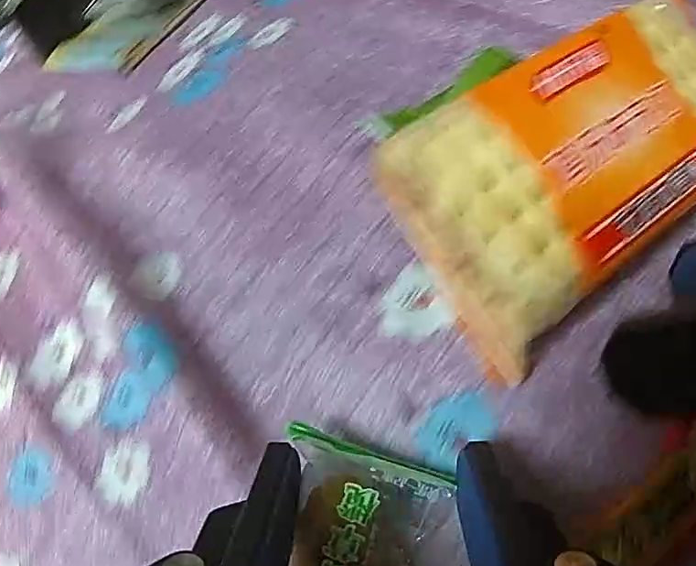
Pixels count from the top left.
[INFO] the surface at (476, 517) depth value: 0.10 m.
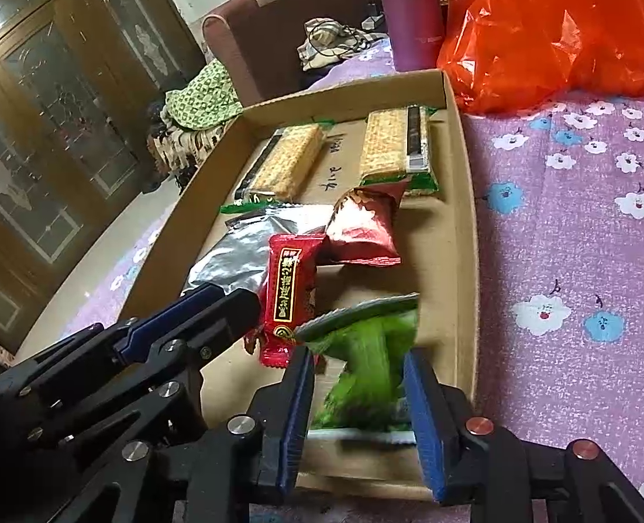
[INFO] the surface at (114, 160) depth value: 2.59 m.
